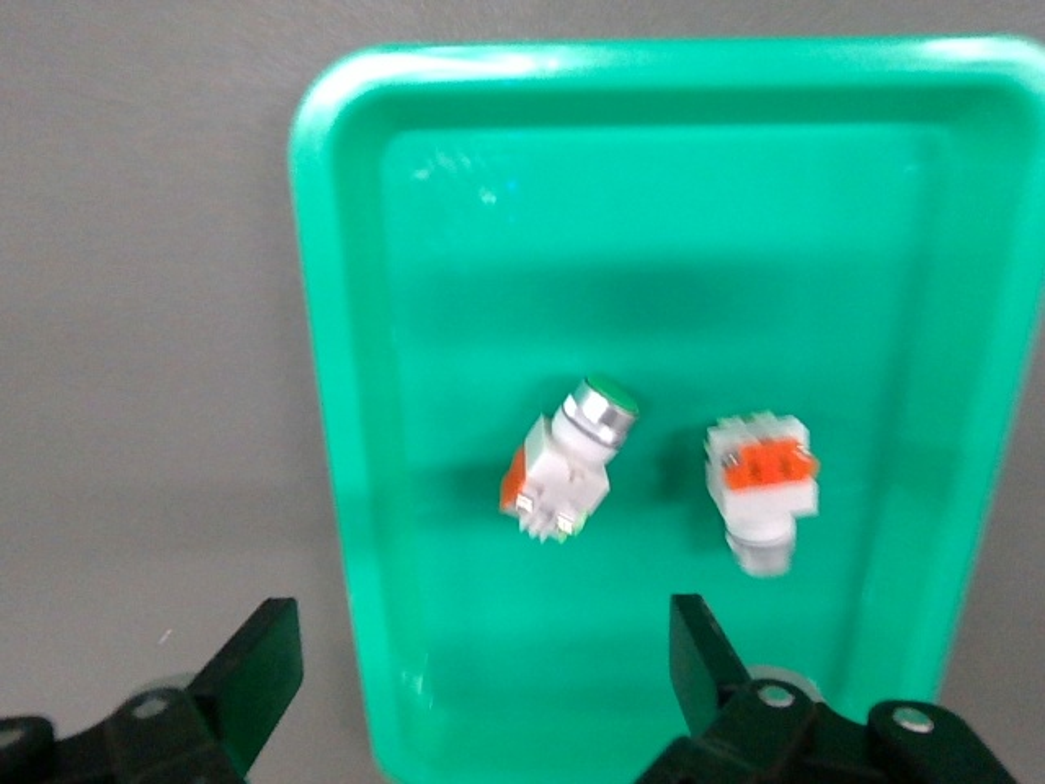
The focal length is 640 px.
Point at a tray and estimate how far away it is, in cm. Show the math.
Position in the image: (653, 244)
Opposite edges: (322, 416), (1013, 406)
Apparent size = sqrt((1013 - 322)^2 + (416 - 406)^2) = 691 px
Physical size: about 26.3 cm
Depth = focal length * physical size / apparent size = 640 * 26.3 / 691 = 24.4 cm
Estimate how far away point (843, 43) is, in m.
0.200
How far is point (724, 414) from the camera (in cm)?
27.1
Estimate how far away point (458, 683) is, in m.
0.320
